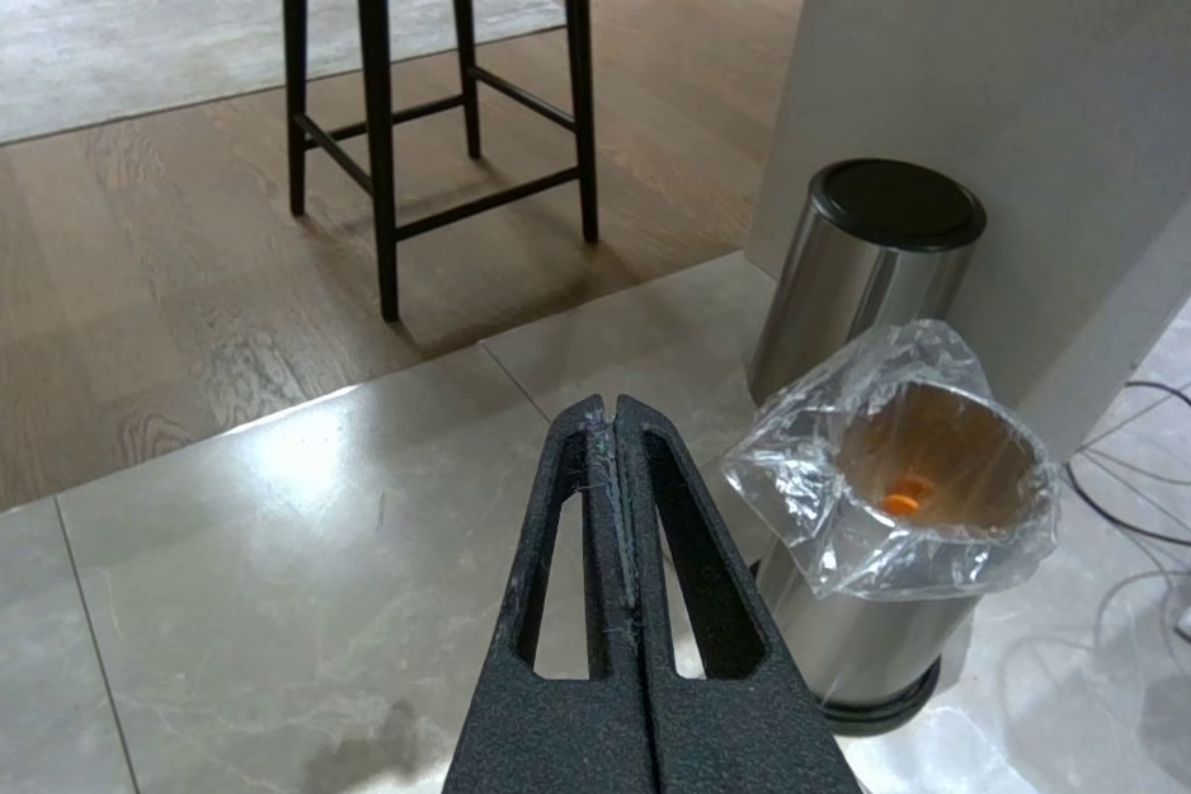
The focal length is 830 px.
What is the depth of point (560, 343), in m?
1.27
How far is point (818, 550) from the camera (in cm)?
64.7
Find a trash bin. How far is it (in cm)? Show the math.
Location: (897, 478)
Edges: (796, 383), (962, 622)
Span in pixels = √((962 − 796)² + (622 − 383)²) = 291 px
Actual span ≈ 26.5 cm
Depth = focal length × actual span ÷ span in pixels = 830 × 26.5 ÷ 291 = 75.6 cm
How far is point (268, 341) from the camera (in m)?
1.26
